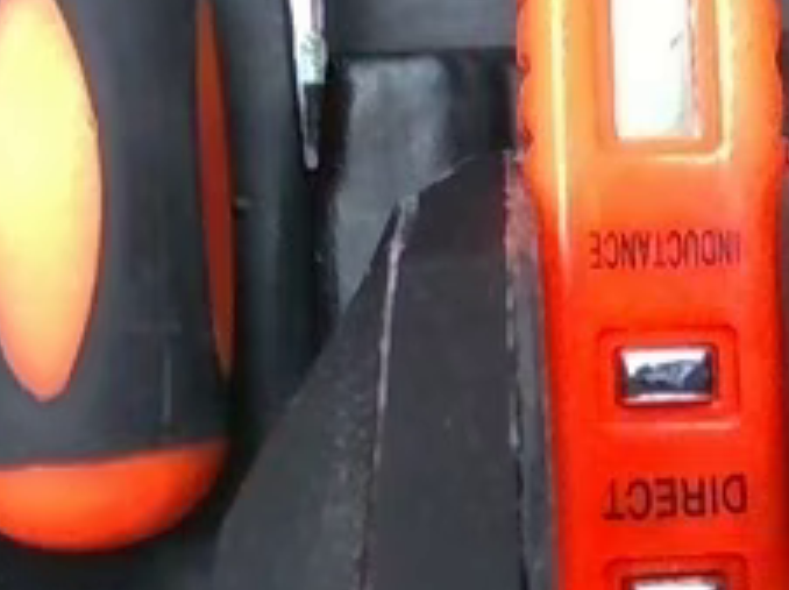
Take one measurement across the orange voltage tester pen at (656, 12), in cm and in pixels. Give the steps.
Real size ≈ 1.8 cm
Endpoints: (520, 19), (778, 6)
Apparent size = √((778 - 520)² + (19 - 6)²) = 258 px
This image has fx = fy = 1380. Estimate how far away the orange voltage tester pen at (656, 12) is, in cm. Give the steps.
Depth = focal length · real size / apparent size = 1380 · 1.8 / 258 = 9.6 cm
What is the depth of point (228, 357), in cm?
11.4
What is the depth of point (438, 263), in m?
0.081
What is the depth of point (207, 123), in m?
0.114
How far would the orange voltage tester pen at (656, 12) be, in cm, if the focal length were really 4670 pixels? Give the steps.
Depth = focal length · real size / apparent size = 4670 · 1.8 / 258 = 32.6 cm
